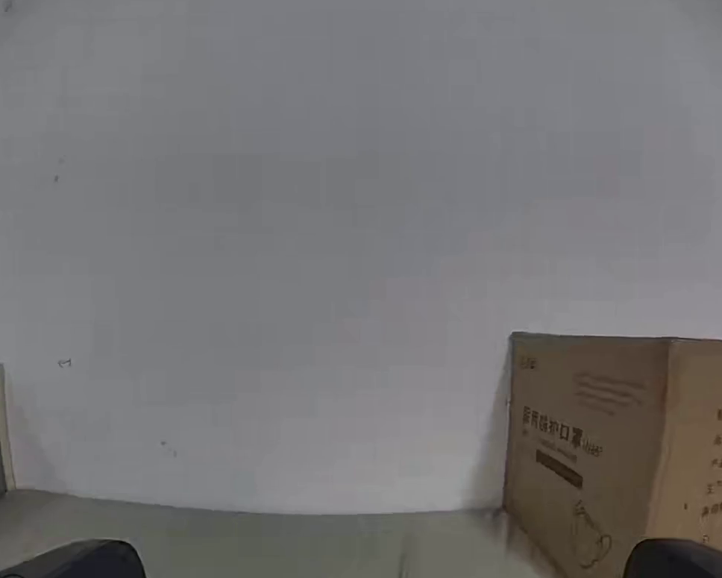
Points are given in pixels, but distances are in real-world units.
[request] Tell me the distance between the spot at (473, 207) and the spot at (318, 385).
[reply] about 638 mm
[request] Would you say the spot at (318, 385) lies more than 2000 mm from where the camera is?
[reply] nope
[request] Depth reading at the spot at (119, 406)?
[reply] about 1025 mm
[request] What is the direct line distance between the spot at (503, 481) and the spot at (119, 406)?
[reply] about 1105 mm
